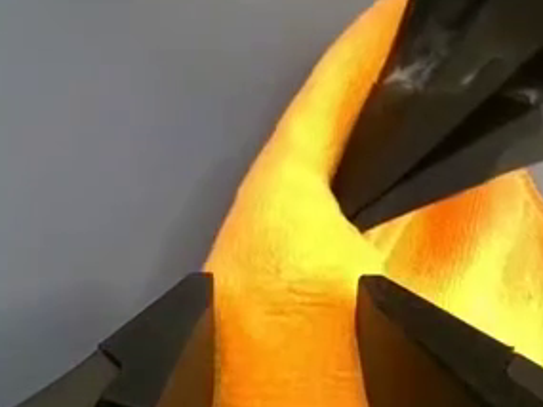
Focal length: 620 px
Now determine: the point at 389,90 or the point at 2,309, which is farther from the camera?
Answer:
point at 389,90
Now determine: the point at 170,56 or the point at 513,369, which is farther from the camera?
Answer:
point at 170,56
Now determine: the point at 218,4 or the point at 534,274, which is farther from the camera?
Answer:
point at 534,274
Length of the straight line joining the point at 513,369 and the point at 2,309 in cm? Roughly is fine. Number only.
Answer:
8
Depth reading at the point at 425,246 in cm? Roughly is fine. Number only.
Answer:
19
